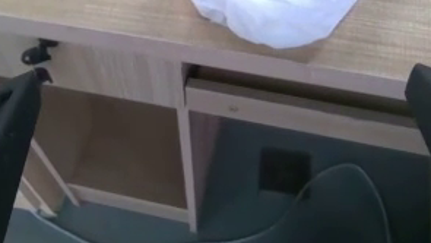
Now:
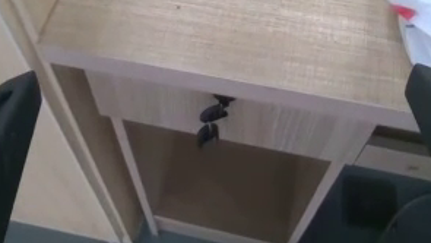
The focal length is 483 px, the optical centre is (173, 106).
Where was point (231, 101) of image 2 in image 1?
[56, 45]
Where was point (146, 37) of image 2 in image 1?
out of view
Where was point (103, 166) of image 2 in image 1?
out of view
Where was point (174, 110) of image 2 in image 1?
[16, 58]
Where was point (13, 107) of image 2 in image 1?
on the gripper
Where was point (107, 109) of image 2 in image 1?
out of view
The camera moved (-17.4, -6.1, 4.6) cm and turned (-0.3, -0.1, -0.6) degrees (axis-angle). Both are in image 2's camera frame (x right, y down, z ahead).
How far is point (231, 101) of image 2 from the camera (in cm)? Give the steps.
In image 1: (56, 45)
Lens distortion: small
With the camera's turn undone = (56, 45) rotated by (0.3, 0.1, 0.6) degrees = (57, 41)
Parallax in x = 57 - 231 = -174 px
Pixels from centre = 57 - 173 = -116 px
Depth = (focal length * move right - pixels from centre * move ahead) / parallax = (483 * (-17.4) - (-116) * 4.6) / (-174) = (-8404.2 - (-533.6)) / (-174) = -7870.6 / (-174) = 45.2 cm
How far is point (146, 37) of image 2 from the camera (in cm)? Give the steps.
In image 1: out of view, so can't triangulate
Depth: about 42.7 cm
